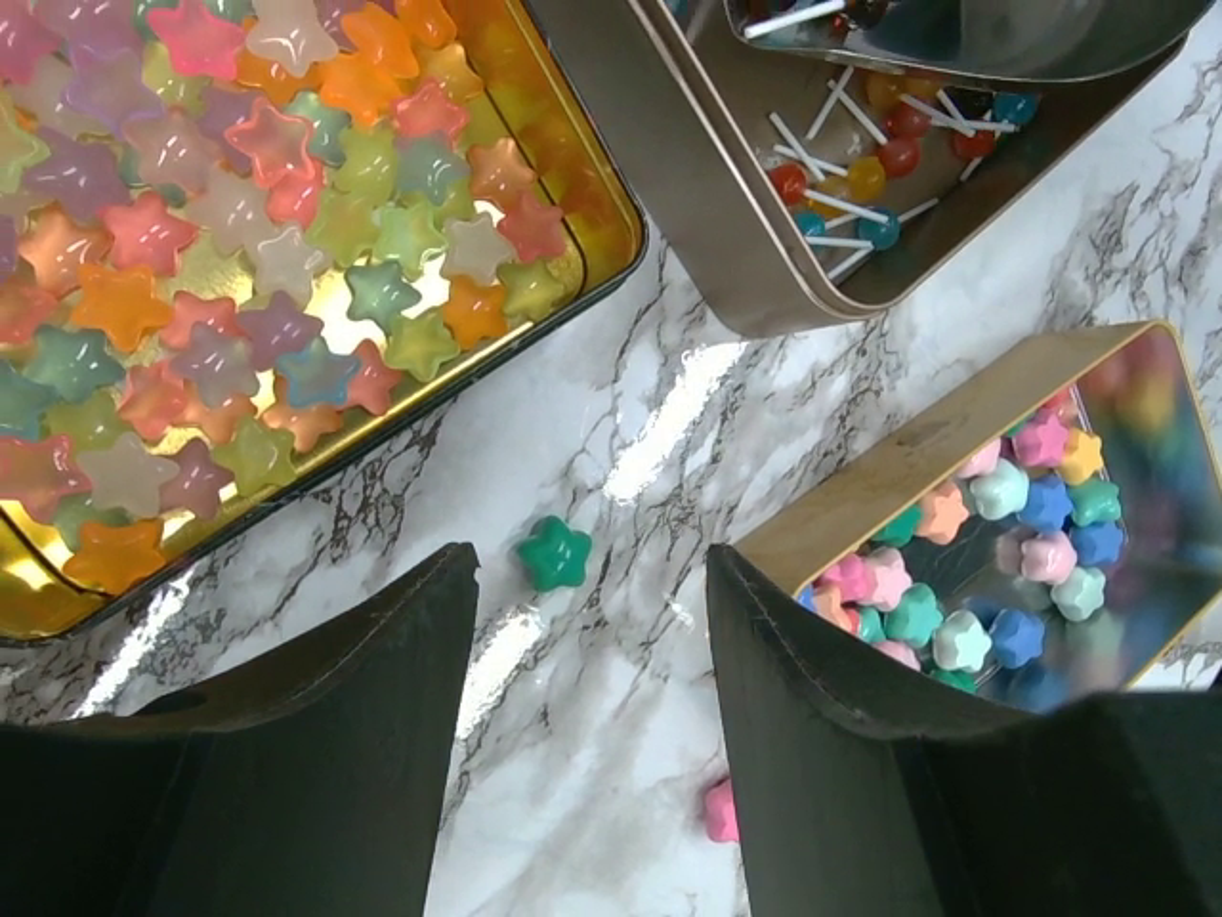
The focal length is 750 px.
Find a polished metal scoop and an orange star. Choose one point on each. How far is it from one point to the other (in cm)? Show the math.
Polished metal scoop: at (1058, 37), depth ~ 21.2 cm
Orange star: at (121, 304), depth ~ 18.5 cm
Offset in the image plane ~ 26.4 cm
Depth offset = 21.2 - 18.5 = 2.7 cm
Total distance = sqrt(offset in the image plane**2 + depth offset**2) = sqrt(26.4**2 + 2.7**2) = 26.5 cm
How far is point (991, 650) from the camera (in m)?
0.297
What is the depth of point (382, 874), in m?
0.094
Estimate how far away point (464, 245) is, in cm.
21.4
